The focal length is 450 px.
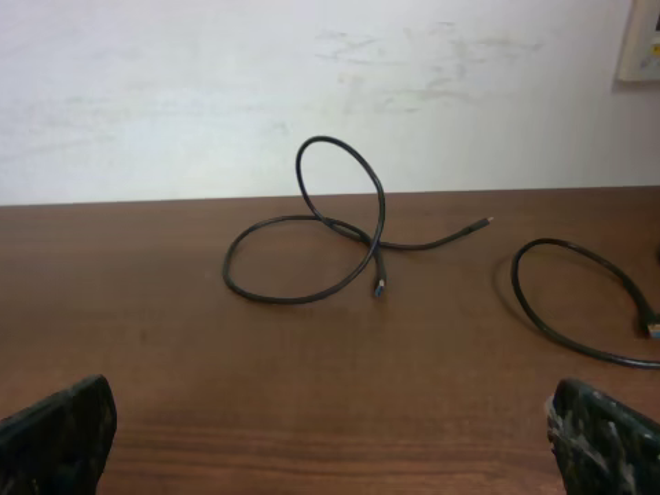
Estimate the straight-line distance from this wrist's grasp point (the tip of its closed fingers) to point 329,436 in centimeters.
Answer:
21.4

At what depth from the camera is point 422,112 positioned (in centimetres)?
56.4

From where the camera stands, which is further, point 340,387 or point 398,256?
point 398,256

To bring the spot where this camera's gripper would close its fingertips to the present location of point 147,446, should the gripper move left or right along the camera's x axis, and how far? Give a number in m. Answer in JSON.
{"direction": "left", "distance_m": 0.119}

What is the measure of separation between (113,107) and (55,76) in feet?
0.256

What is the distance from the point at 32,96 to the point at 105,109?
0.097 metres

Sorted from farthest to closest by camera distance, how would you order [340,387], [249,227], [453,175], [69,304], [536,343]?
[453,175], [249,227], [69,304], [536,343], [340,387]

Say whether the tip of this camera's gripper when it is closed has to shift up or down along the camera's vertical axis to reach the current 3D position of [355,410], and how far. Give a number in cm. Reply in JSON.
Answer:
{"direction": "down", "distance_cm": 7.7}

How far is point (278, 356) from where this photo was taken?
0.356 metres

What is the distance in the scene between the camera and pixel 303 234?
531mm

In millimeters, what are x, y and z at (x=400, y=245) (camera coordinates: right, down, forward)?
(79, -2, 498)

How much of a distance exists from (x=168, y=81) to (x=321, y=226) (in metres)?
0.267

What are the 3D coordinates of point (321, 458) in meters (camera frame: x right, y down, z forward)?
(-0.005, 0.131, 0.276)

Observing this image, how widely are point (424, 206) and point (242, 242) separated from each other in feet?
0.774

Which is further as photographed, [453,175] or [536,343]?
[453,175]

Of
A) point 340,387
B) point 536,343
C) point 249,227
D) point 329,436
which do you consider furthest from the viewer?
point 249,227

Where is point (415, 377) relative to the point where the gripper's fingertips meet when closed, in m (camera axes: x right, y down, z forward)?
(0.063, 0.061, 0.234)

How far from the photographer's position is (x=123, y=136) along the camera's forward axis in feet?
1.978

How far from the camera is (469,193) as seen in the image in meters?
0.606

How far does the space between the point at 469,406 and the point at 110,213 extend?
530mm

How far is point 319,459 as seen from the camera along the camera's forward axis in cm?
27.5

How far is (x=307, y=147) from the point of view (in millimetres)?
591

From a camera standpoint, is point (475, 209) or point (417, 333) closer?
point (417, 333)

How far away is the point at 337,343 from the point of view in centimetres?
36.7

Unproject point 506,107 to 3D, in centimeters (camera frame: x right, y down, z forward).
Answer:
(22.2, -17.5, 55.5)

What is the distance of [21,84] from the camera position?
1.891ft
